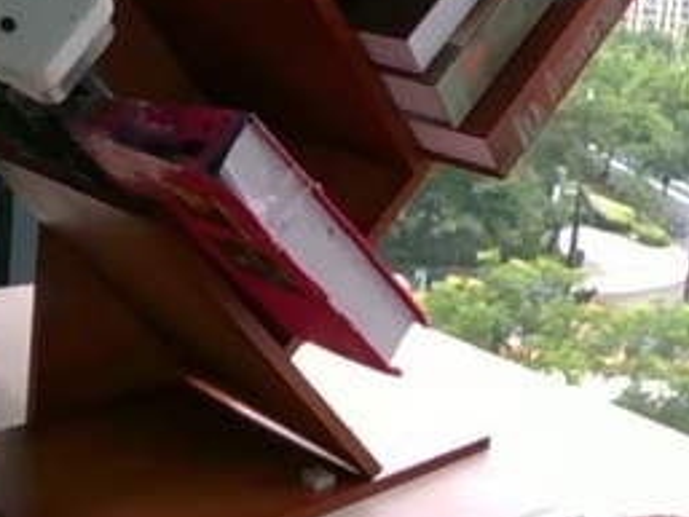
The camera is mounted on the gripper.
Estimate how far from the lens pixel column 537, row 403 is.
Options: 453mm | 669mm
669mm
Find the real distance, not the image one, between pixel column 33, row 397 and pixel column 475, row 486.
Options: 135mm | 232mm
232mm
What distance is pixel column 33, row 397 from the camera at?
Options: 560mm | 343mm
560mm
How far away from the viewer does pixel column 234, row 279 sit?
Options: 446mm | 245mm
446mm
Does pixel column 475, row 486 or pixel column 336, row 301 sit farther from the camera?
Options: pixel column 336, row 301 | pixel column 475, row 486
pixel column 475, row 486
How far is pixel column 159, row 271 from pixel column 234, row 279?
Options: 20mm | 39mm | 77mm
39mm
